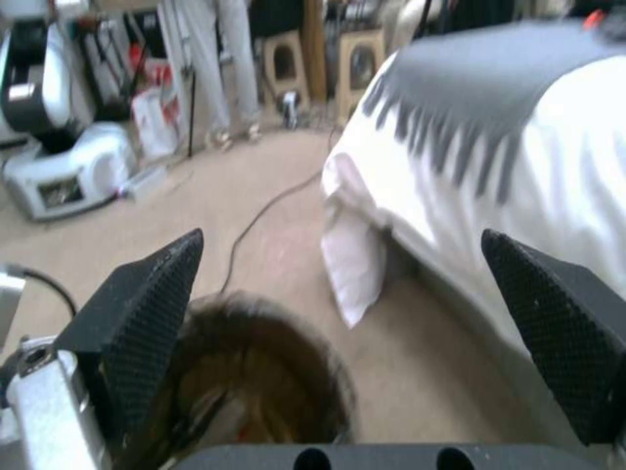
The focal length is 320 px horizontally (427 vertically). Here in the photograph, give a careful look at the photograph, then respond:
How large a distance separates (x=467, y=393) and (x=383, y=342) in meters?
0.23

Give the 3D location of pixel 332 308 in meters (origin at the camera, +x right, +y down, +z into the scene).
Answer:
(0.050, 0.177, 1.038)

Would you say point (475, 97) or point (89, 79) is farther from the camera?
point (89, 79)

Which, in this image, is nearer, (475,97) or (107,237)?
(475,97)

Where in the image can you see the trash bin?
(261, 372)

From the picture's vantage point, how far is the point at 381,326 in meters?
0.96

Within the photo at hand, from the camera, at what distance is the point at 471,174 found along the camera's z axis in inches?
21.64

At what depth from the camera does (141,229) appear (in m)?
1.61

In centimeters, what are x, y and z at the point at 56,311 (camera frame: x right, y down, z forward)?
(-103.9, 22.6, 125.8)

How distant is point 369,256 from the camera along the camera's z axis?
38.56 inches

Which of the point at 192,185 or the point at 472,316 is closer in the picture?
the point at 472,316

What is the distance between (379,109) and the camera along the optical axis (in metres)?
0.76

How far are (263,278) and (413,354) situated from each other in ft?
1.87

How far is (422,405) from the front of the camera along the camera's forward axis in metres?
0.77

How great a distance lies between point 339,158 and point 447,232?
28.6 cm

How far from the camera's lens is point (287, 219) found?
1.45 m

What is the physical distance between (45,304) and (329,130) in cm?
167.0

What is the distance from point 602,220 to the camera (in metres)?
0.37
